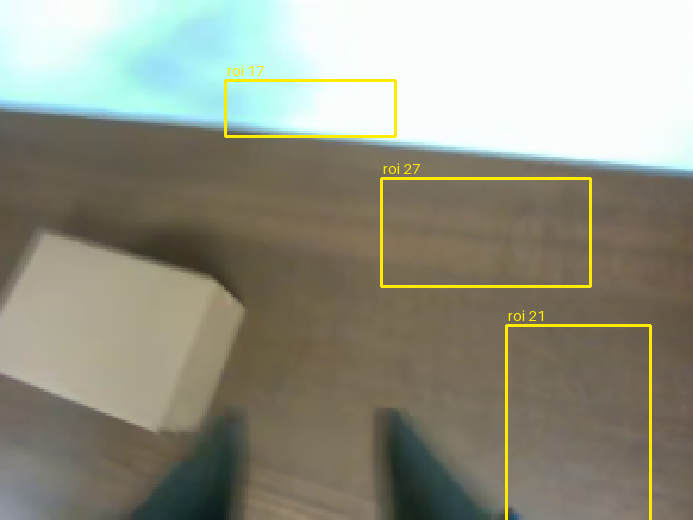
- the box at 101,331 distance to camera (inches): 16
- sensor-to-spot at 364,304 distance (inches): 20
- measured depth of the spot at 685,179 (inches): 21
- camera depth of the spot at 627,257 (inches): 20
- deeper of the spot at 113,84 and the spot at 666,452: spot at 113,84
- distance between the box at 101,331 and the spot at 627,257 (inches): 21
